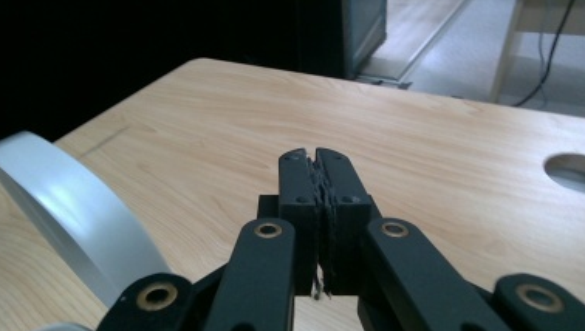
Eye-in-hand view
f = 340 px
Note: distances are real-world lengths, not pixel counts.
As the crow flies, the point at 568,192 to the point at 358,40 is 1684 millimetres.
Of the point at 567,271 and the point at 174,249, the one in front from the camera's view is the point at 567,271.
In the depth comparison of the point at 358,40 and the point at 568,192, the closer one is the point at 568,192.
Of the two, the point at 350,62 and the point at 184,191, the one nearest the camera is the point at 184,191.
